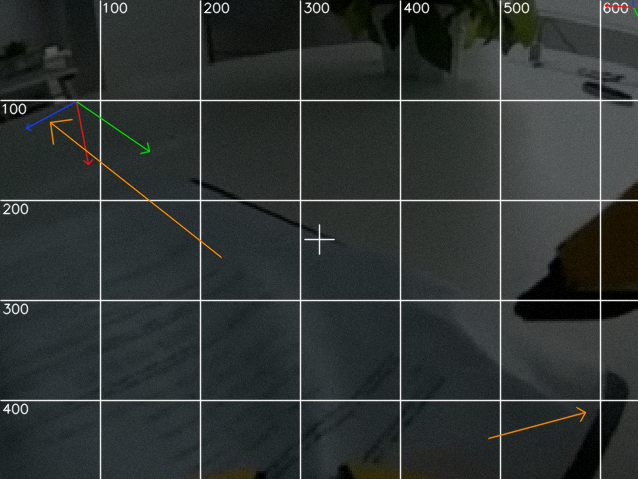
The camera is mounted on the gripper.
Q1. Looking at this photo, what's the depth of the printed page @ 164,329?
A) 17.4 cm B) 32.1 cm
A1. A

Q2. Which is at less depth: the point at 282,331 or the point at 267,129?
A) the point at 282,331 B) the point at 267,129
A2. A

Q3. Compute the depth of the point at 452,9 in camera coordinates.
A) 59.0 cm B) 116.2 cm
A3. A

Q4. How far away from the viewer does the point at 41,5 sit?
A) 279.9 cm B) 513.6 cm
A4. B

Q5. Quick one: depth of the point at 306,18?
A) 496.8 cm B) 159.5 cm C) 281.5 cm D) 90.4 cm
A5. C

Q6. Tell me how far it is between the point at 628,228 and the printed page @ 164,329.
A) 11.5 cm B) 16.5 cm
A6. B

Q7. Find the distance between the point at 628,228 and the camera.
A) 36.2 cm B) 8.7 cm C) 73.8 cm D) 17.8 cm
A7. B

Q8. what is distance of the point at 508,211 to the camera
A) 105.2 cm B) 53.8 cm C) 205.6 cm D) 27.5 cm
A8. D

